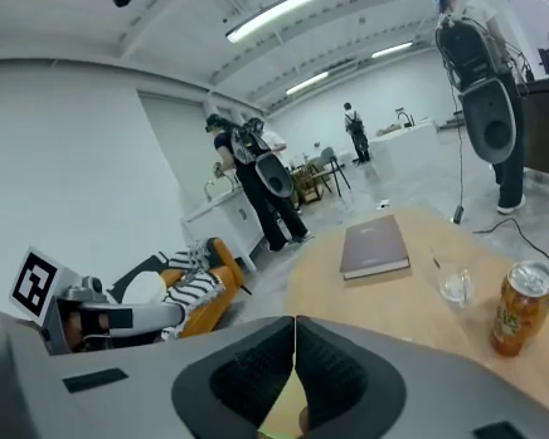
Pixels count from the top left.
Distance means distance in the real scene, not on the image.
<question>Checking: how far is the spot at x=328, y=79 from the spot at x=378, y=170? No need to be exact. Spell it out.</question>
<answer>Three hundred twenty-two centimetres.</answer>
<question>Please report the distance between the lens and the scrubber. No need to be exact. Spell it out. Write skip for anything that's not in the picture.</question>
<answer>skip</answer>
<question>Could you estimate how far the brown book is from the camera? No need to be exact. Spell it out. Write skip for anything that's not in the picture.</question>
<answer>Forty-five centimetres.</answer>
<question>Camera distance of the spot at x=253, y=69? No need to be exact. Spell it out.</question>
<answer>Three hundred thirty-six centimetres.</answer>
